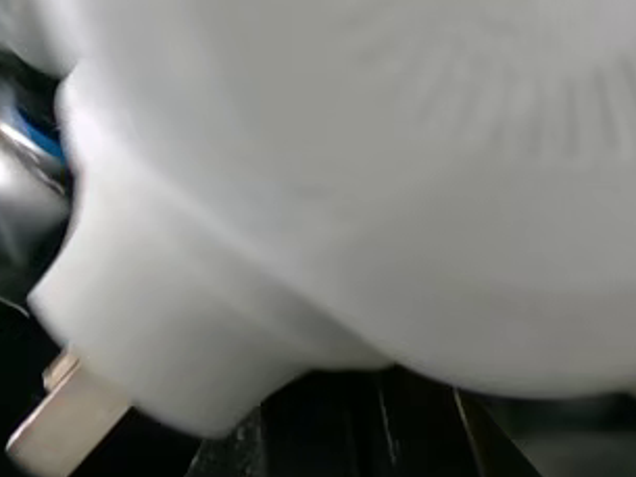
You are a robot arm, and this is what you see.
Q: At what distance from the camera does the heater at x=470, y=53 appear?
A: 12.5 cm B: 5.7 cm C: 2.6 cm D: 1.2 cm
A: B
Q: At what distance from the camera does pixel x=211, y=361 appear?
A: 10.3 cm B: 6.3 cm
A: B
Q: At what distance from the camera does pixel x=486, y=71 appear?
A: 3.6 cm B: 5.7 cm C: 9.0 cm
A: B
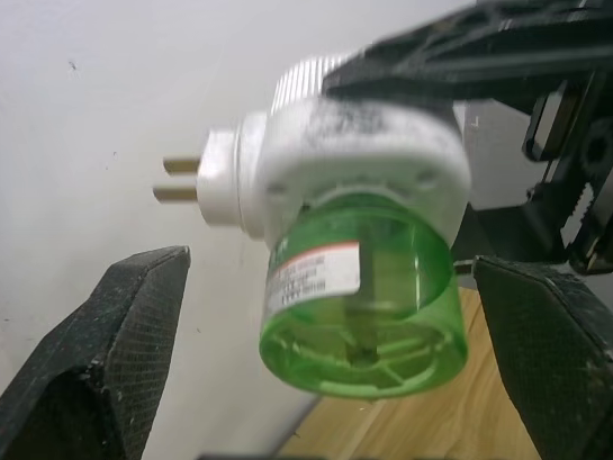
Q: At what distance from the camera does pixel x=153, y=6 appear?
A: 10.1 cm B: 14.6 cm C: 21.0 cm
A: C
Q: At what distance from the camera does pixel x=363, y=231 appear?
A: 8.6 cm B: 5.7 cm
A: A
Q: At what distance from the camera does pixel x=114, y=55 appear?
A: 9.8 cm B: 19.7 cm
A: B
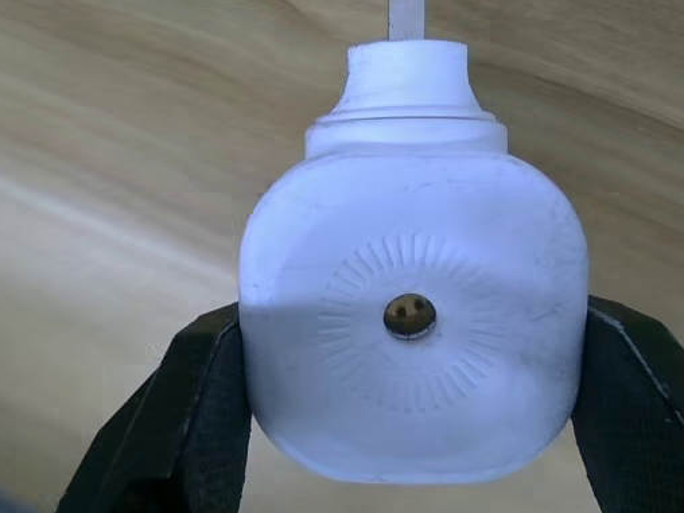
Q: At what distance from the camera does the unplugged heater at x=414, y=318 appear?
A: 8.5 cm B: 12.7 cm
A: A
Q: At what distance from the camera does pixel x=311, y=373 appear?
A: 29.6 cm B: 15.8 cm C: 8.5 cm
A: C
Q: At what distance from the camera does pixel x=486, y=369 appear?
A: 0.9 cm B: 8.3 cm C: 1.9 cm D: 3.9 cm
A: B
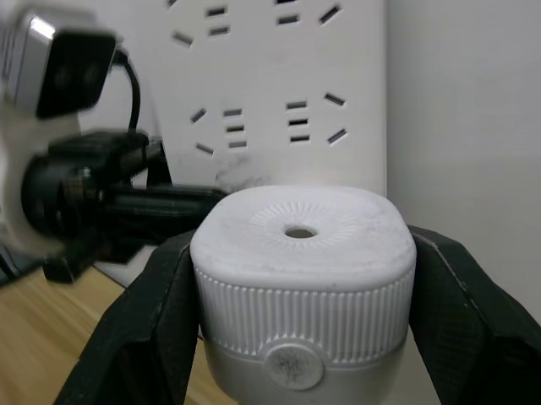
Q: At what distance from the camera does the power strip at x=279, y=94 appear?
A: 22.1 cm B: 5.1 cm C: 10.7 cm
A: C
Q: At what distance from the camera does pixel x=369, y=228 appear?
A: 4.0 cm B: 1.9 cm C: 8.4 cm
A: C
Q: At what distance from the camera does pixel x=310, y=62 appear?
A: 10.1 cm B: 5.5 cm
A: A
